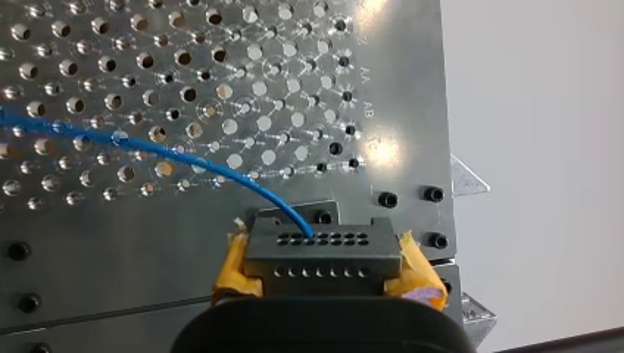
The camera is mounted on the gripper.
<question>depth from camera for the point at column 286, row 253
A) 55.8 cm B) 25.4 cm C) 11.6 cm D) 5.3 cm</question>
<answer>C) 11.6 cm</answer>
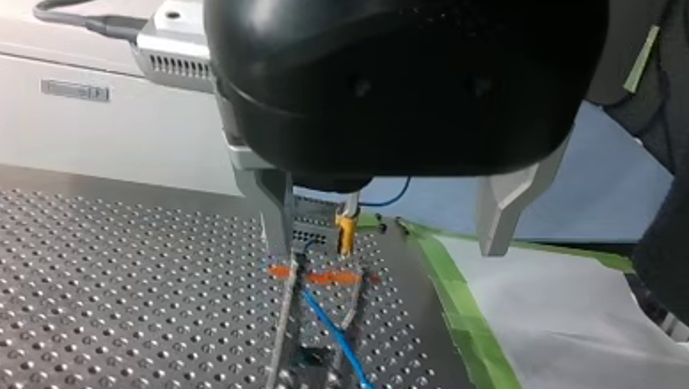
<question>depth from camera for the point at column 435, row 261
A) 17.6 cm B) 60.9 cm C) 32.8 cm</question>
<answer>B) 60.9 cm</answer>
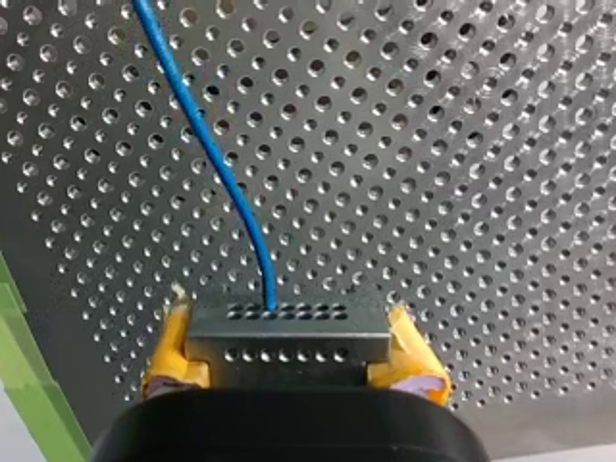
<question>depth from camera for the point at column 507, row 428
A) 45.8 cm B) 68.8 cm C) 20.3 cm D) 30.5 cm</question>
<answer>A) 45.8 cm</answer>
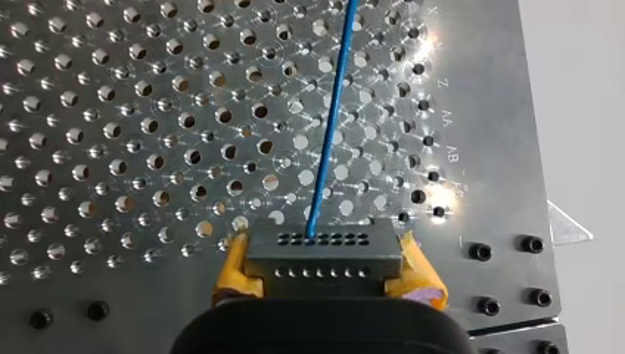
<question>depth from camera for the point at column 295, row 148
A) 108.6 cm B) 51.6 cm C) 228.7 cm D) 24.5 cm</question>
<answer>D) 24.5 cm</answer>
